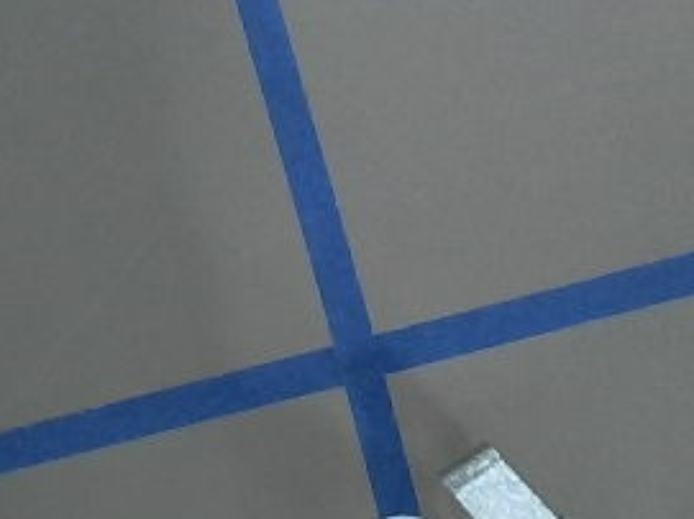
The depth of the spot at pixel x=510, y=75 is 11 inches.
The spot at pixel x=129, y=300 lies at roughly 11 inches from the camera.
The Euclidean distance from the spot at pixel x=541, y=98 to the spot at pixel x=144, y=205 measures 4 inches.
